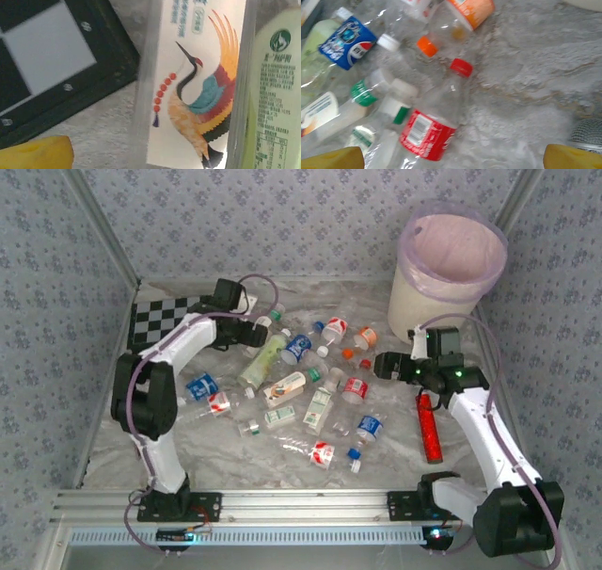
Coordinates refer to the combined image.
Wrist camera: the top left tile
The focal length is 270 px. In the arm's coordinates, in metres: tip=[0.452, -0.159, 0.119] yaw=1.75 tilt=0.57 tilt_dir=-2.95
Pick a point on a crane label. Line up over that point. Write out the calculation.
Crane label: at (198, 56)
Where the gripper would land: (188, 132)
Error right in the picture ≈ 0.004 m
Error up in the picture ≈ 0.036 m
Picture right, in the arm's axes = (cos(yaw), sin(yaw)) = (cos(1.75), sin(1.75)) = (-0.178, 0.984)
Picture up, in the arm's axes = (-sin(yaw), cos(yaw)) = (-0.984, -0.178)
Move = error right × picture right + error up × picture up = 0.004 × (-0.178, 0.984) + 0.036 × (-0.984, -0.178) = (-0.036, -0.002) m
New position = tip + move = (0.452, -0.159) + (-0.036, -0.002) = (0.416, -0.161) m
Length of the move = √((-0.036)² + (-0.002)²) = 0.036 m
Already lined up (within 0.02 m)? 0.036 ≥ 0.02, so no
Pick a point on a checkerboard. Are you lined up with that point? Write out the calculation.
Checkerboard: at (25, 22)
Where the gripper would land: (188, 132)
Error right in the picture ≈ -0.096 m
Error up in the picture ≈ 0.058 m
Picture right, in the arm's axes = (cos(yaw), sin(yaw)) = (cos(1.75), sin(1.75)) = (-0.178, 0.984)
Picture up, in the arm's axes = (-sin(yaw), cos(yaw)) = (-0.984, -0.178)
Move = error right × picture right + error up × picture up = -0.096 × (-0.178, 0.984) + 0.058 × (-0.984, -0.178) = (-0.040, -0.105) m
New position = tip + move = (0.452, -0.159) + (-0.040, -0.105) = (0.412, -0.264) m
Length of the move = √((-0.040)² + (-0.105)²) = 0.112 m
Lined up (within 0.02 m)? 0.112 ≥ 0.02, so no
